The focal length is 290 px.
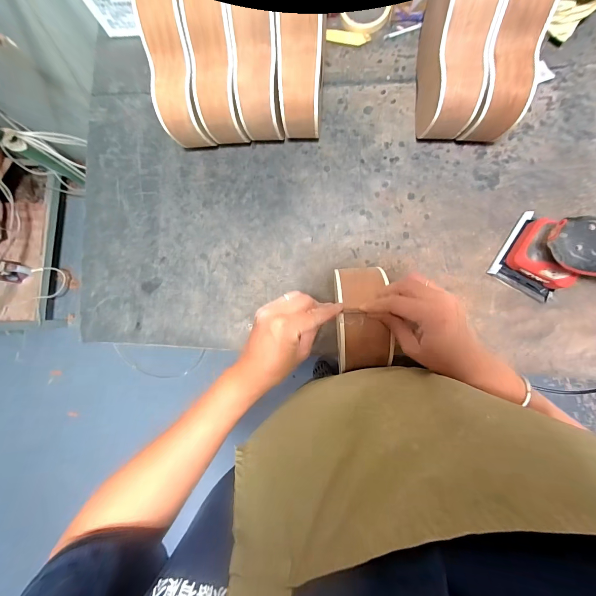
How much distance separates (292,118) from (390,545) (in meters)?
0.527

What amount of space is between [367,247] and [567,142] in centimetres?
39.0

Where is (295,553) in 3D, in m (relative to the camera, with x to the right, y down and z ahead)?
(-0.001, 0.130, 0.150)

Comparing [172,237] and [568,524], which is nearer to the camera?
[568,524]

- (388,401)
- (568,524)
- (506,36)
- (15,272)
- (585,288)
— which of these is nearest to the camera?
(568,524)

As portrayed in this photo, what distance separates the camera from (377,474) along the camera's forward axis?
0.186m

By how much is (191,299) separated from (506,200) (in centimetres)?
61.2

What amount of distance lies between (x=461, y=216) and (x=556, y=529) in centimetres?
50.3

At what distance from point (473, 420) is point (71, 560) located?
344 mm

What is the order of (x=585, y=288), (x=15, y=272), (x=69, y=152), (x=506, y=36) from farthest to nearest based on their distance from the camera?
(x=15, y=272) → (x=69, y=152) → (x=585, y=288) → (x=506, y=36)

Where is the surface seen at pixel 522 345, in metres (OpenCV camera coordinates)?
(0.388, 0.082, 0.507)

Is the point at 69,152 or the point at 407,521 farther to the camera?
the point at 69,152

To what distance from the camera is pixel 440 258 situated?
1.762 feet

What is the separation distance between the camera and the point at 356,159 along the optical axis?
0.556 m

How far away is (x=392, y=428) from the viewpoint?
225mm

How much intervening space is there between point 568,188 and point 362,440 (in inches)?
23.55

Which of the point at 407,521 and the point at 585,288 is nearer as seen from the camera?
the point at 407,521

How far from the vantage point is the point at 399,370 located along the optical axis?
35.5cm

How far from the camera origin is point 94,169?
623 mm

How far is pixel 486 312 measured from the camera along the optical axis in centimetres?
52.6

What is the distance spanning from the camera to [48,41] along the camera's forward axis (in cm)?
80.8

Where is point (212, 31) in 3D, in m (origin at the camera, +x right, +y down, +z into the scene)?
(-0.128, -0.398, 0.438)

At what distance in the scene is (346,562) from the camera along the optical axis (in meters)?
0.143
